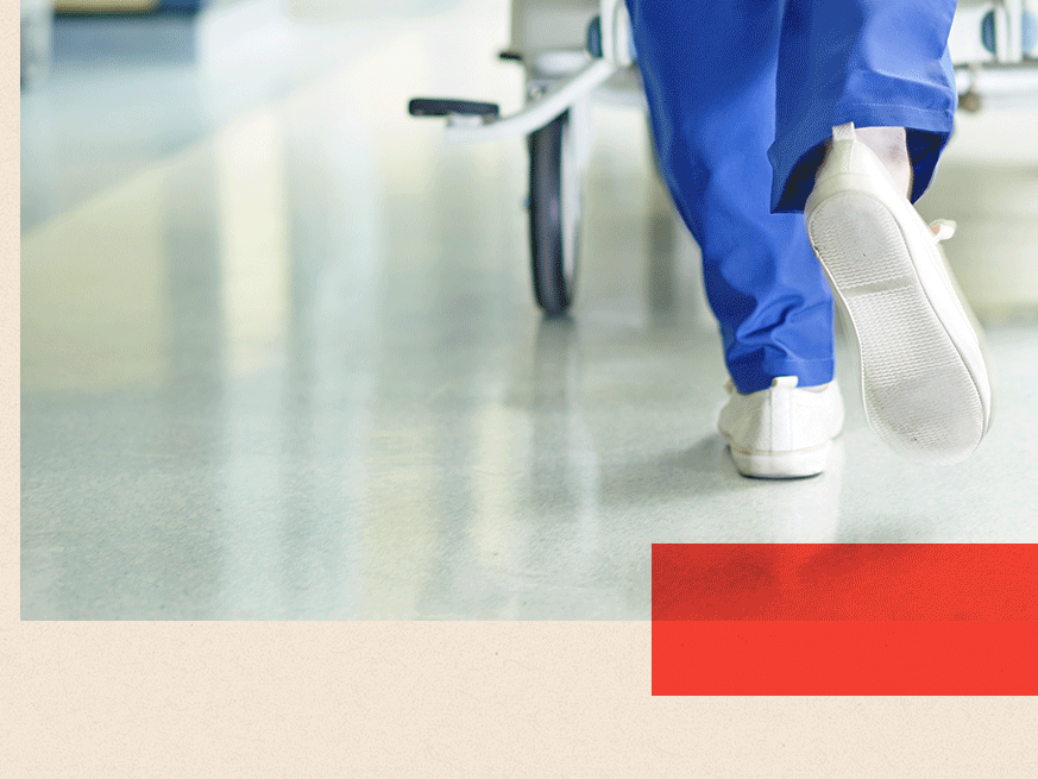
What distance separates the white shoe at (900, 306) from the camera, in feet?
7.4 feet

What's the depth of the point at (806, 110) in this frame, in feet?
7.6 feet

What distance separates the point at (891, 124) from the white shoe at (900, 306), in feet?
0.4 feet

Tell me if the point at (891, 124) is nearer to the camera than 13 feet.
yes

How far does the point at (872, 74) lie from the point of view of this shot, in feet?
7.5 feet

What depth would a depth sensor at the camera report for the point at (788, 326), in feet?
8.6 feet

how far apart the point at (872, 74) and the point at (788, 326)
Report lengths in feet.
1.3 feet

